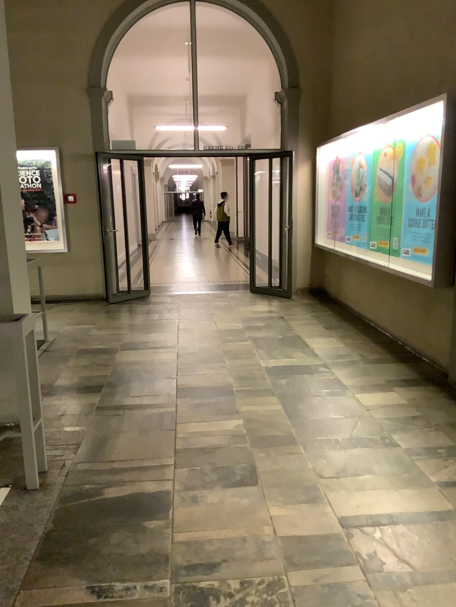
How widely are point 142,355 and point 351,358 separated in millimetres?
1953

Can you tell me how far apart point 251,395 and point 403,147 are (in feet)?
8.70

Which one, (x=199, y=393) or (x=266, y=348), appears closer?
(x=199, y=393)

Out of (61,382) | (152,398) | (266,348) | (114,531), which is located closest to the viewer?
(114,531)

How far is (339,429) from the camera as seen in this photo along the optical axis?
10.5ft

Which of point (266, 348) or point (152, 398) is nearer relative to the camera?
point (152, 398)

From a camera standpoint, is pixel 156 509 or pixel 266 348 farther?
pixel 266 348

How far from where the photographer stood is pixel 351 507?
2396 mm

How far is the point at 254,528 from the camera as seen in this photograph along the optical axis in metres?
2.26

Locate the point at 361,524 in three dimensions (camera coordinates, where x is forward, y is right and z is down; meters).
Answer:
(2.28, 0.61, 1.03)

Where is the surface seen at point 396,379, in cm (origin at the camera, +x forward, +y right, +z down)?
(408, 138, 67)

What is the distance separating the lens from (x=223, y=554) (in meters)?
2.10

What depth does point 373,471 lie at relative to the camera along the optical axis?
2699 millimetres

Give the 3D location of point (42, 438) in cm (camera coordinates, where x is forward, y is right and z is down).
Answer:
(312, -114, 88)

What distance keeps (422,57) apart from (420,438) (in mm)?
3169

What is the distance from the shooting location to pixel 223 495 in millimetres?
2510

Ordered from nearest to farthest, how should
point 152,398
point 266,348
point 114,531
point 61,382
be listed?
point 114,531 < point 152,398 < point 61,382 < point 266,348

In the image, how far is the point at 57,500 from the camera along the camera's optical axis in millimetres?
2490

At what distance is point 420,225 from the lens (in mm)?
4441

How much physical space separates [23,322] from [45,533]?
105cm

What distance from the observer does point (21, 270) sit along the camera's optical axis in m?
3.30

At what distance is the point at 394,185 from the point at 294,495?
3339 mm

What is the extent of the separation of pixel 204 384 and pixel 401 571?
2.27 meters
